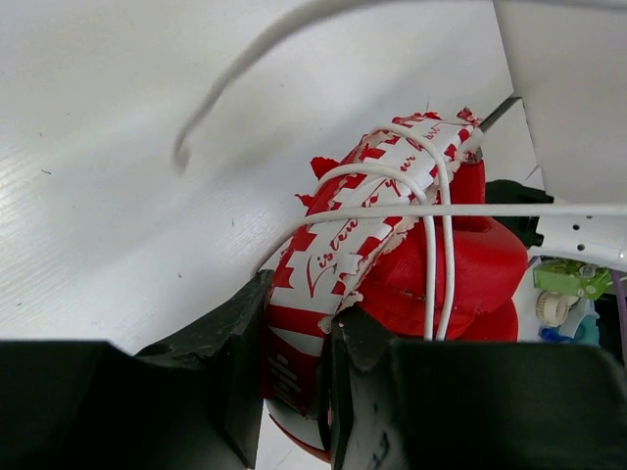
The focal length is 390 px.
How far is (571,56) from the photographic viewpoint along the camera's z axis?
572 millimetres

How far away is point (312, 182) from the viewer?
43.0 centimetres

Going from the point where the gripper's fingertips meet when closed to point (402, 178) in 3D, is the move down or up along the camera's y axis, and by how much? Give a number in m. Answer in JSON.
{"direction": "up", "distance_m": 0.035}

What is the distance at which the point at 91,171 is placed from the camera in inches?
12.04

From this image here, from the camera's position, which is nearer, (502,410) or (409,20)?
(502,410)

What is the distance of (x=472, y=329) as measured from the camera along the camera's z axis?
15.5 cm

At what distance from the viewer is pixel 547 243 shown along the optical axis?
1.353ft

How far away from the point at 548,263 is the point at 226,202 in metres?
0.655

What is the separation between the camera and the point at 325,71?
42.6 centimetres

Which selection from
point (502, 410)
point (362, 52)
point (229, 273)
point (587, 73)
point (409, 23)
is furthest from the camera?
point (587, 73)

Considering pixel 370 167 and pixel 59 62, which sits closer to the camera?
pixel 370 167

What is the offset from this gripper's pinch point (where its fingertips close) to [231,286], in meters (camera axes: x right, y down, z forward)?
(-0.076, 0.032, 0.238)

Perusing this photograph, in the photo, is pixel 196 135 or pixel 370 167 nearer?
pixel 370 167

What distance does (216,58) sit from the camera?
1.162ft

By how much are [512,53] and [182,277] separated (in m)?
0.627

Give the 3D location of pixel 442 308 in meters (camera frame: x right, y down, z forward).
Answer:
(0.044, 0.024, 0.130)

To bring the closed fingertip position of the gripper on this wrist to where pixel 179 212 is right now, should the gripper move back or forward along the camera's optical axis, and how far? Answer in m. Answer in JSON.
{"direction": "forward", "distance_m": 0.201}

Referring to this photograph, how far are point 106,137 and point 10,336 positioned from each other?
168mm

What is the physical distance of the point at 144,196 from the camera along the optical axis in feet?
1.086

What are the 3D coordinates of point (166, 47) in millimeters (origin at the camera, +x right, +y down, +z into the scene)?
(-127, -165, 328)

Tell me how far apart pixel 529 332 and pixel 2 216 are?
33.51 inches

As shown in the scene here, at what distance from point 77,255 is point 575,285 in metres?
0.780

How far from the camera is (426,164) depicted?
0.401 feet

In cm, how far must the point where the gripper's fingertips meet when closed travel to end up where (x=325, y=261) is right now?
4.5

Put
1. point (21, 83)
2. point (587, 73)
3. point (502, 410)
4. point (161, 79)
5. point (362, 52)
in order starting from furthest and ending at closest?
point (587, 73) > point (362, 52) > point (161, 79) > point (21, 83) > point (502, 410)

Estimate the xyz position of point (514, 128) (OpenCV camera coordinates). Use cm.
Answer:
(34.5, -18.8, 65.4)

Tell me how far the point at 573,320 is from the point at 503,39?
0.570 m
